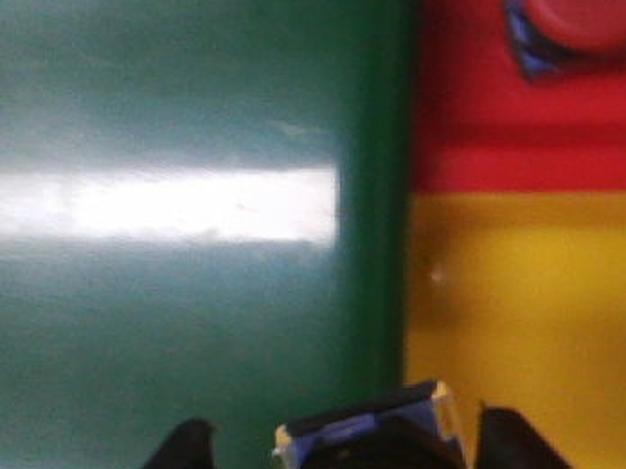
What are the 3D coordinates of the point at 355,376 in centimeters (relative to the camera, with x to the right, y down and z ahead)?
(1.1, 3.7, 23.2)

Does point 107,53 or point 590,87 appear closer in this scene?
point 107,53

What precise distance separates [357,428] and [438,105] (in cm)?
19.8

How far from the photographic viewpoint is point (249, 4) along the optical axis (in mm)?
234

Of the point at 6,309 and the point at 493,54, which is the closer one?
the point at 6,309

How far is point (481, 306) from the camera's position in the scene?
29.4 centimetres

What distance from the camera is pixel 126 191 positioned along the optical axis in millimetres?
239

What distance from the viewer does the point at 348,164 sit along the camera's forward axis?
0.23m

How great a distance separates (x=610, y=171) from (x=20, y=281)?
17.1cm

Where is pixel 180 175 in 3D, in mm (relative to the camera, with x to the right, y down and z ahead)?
(-35, -16, 237)

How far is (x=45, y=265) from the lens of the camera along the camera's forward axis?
9.52 inches

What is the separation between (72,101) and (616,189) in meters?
0.16

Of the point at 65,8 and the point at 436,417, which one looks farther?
the point at 65,8

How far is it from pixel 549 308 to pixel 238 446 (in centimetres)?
11.7

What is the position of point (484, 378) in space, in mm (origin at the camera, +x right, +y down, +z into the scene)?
(58, 48, 295)

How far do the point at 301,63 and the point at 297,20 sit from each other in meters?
0.01

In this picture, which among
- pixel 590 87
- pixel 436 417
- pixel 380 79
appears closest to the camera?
pixel 436 417

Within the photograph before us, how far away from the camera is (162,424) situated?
239mm

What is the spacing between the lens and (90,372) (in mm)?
241

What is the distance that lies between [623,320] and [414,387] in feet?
0.62

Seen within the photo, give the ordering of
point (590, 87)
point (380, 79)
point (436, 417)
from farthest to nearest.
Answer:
1. point (590, 87)
2. point (380, 79)
3. point (436, 417)

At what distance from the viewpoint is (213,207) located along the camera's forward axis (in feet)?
0.77

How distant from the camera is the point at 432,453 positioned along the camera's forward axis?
107mm
